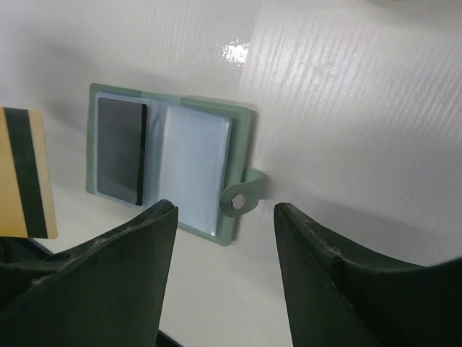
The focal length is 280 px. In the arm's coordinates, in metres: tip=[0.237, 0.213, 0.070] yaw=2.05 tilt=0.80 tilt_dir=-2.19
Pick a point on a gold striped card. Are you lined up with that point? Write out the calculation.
Gold striped card: pixel (26, 198)
Where the gripper would land if lowered straight down: (258, 186)
Offset right in the picture ≈ -0.122 m
Offset up in the picture ≈ -0.002 m
Picture right, in the arm's axes = (cos(yaw), sin(yaw)) = (cos(2.05), sin(2.05)) = (-0.461, 0.887)
Picture up, in the arm's axes = (-sin(yaw), cos(yaw)) = (-0.887, -0.461)
Move = offset right × picture right + offset up × picture up = -0.122 × (-0.461, 0.887) + (-0.002) × (-0.887, -0.461) = (0.058, -0.107) m
Target = tip + move = (0.237, 0.213) + (0.058, -0.107) = (0.295, 0.106) m
Length of the move = √(0.058² + (-0.107)²) = 0.122 m
Lined up (within 0.02 m)? 0.122 ≥ 0.02, so no
